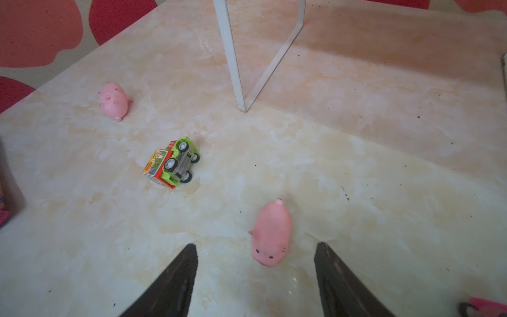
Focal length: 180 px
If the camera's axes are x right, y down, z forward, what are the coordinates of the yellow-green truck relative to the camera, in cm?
-7.9, 1.1, 17.6
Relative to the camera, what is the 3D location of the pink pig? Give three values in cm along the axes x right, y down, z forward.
1.3, 6.2, 14.7
